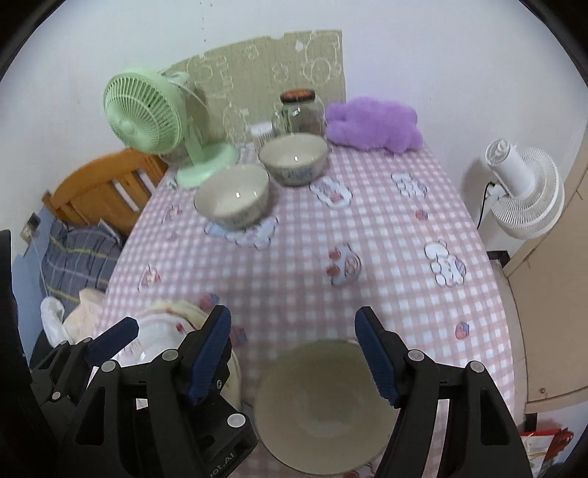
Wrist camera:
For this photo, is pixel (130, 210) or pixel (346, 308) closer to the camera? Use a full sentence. Out of pixel (130, 210) and pixel (346, 308), closest to the camera is pixel (346, 308).
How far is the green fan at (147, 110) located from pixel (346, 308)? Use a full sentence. distance from the green fan at (147, 110) to pixel (346, 308) is roughly 17.2 inches
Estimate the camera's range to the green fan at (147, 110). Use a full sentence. In camera coordinates, the green fan at (147, 110) has a depth of 10.5 inches.
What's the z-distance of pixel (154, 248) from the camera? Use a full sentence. Along the camera's viewing axis, pixel (154, 248) is 15.2 inches out.
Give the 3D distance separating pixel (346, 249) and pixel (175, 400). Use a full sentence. The estimated distance from pixel (175, 400) to pixel (346, 249) is 11.7 inches.
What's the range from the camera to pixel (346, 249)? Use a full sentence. Pixel (346, 249) appears at a camera distance of 12.7 inches.
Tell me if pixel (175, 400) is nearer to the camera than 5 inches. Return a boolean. True
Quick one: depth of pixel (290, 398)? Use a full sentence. Pixel (290, 398) lies at roughly 6.9 inches from the camera.
